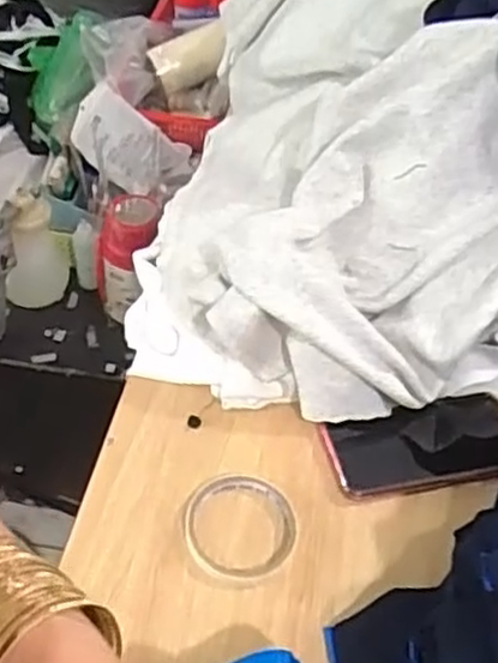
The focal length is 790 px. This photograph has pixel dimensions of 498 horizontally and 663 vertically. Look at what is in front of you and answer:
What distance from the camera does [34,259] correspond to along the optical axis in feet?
4.11

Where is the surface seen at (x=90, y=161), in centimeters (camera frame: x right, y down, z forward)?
(-25.4, -27.3, 123.4)

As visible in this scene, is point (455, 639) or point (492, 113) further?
point (492, 113)

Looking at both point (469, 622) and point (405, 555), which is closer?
point (469, 622)

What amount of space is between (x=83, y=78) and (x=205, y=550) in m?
1.12

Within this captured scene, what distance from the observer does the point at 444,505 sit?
658 millimetres

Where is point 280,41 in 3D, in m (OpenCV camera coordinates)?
(0.040, -0.373, 0.996)

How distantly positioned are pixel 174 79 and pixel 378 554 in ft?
3.32

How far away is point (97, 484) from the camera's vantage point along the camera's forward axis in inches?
26.21

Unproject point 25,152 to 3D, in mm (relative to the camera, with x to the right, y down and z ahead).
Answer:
(-478, -382, 1638)

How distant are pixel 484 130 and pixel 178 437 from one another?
0.37m

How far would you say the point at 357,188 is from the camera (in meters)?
0.70

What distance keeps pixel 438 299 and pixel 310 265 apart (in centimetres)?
12.6

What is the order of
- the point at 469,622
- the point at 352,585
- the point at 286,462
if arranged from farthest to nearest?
the point at 286,462
the point at 352,585
the point at 469,622

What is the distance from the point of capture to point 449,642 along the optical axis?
19.50 inches

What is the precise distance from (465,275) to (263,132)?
0.30 m

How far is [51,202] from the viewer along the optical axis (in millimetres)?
1221

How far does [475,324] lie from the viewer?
65.6cm

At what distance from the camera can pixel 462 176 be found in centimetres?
67.7

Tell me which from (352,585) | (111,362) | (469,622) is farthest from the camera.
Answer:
(111,362)

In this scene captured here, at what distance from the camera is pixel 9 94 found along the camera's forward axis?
1594 millimetres

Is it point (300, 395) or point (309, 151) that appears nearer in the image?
point (300, 395)

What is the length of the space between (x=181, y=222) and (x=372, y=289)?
0.21 meters
